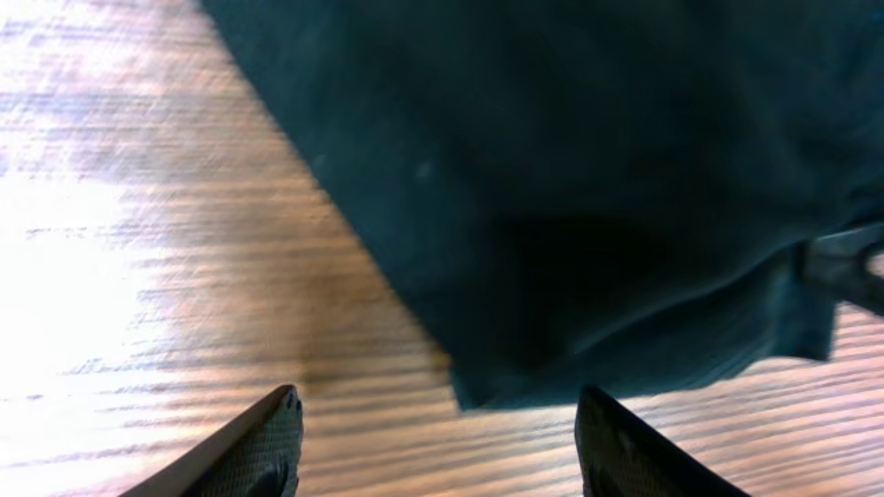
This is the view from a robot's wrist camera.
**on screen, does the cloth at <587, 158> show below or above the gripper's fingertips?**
above

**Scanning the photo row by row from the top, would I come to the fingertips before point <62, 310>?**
no

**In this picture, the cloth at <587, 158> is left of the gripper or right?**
right

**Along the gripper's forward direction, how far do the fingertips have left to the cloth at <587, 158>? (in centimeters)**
3.0 cm

